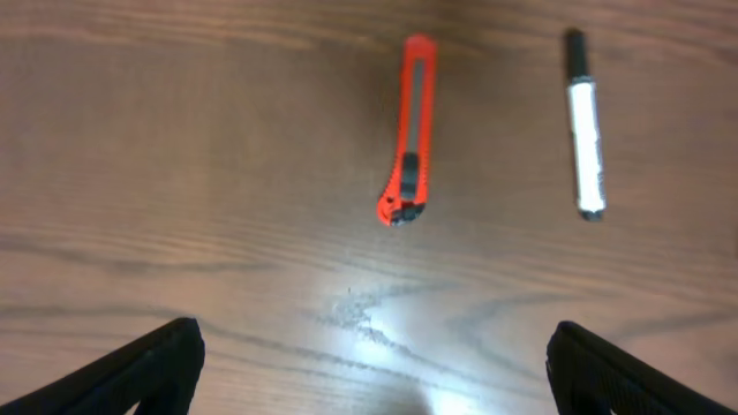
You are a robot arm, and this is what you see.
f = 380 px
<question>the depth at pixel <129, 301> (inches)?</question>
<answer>13.0 inches</answer>
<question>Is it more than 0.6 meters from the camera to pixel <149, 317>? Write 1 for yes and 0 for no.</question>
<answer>0</answer>
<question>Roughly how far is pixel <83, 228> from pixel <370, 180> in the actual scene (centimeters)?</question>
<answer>26.2 centimeters</answer>
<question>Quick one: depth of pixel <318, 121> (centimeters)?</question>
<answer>30.8 centimeters</answer>
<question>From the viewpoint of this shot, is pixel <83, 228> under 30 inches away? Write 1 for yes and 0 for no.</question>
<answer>1</answer>
